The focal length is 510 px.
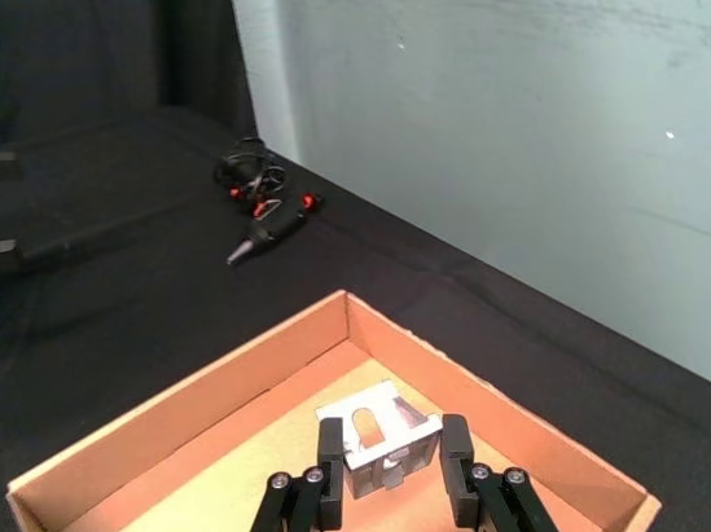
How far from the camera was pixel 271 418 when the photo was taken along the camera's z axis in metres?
0.296

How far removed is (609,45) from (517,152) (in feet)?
0.565

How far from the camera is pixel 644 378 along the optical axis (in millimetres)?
313

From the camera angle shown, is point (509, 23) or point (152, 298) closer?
point (152, 298)

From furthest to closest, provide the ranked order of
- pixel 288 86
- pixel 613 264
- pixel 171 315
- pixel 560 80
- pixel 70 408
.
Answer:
1. pixel 288 86
2. pixel 613 264
3. pixel 560 80
4. pixel 171 315
5. pixel 70 408

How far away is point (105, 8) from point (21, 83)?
0.166 metres

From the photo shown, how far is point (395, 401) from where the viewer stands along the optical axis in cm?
16.7

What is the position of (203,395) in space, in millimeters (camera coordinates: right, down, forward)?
(-83, 71, 279)

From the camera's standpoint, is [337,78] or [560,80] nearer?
[560,80]

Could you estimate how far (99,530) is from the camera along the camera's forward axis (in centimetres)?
24.5

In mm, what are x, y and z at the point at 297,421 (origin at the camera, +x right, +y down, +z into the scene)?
(-34, 90, 294)

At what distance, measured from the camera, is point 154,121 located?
0.725 meters

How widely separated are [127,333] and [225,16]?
2.383 feet

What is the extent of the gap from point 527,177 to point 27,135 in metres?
0.743

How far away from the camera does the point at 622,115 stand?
1.797ft

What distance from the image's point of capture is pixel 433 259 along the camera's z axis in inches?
16.59

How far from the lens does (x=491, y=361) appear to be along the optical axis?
1.082 feet
